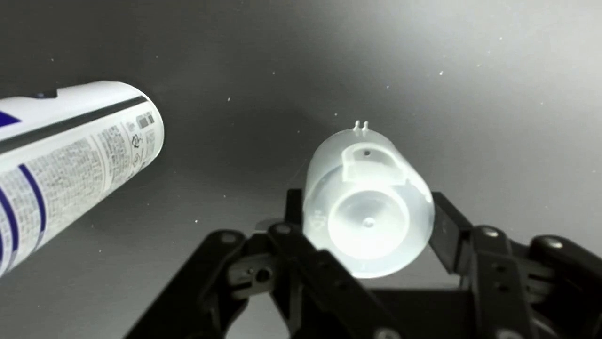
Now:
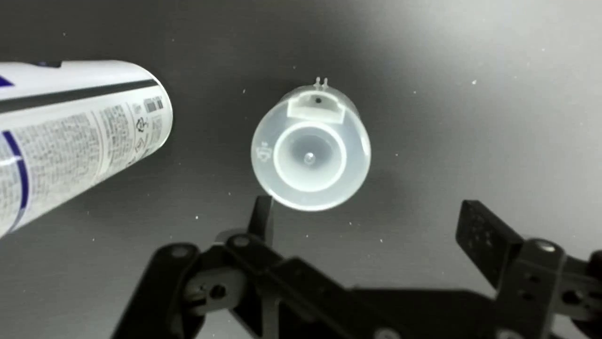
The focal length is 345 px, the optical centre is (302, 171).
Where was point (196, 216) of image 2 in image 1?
[196, 221]
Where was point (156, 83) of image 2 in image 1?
[145, 98]
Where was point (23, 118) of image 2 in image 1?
[34, 150]
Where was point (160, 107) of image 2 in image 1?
[151, 122]
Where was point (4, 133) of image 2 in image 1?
[20, 167]
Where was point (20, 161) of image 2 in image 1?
[36, 189]
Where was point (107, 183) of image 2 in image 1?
[107, 196]
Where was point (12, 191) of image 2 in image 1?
[33, 217]
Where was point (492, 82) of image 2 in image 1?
[459, 72]
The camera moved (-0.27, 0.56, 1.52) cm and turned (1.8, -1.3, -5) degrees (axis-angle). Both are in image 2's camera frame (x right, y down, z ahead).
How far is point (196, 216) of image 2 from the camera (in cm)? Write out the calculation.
Same point in image 1: (196, 221)
Lens distortion: small
Corrected for the turn = (196, 221) rotated by (-1.8, 1.3, 5) degrees = (200, 223)
Parallax in y = 223 - 216 = 7 px, too small to triangulate
Depth ≈ 24.3 cm
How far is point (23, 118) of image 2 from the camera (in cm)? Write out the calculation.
Same point in image 1: (34, 150)
Lens distortion: small
Corrected for the turn = (34, 150) rotated by (-1.8, 1.3, 5) degrees = (49, 139)
Parallax in x = 49 - 23 = 26 px
Pixels from centre = 49 - 302 = -253 px
Depth = (focal length × move right - pixels from centre × move ahead) / parallax = (345 × (-0.27) - (-253) × 1.52) / 26 = (-93.15 - (-384.56)) / 26 = 291.41 / 26 = 11.2 cm
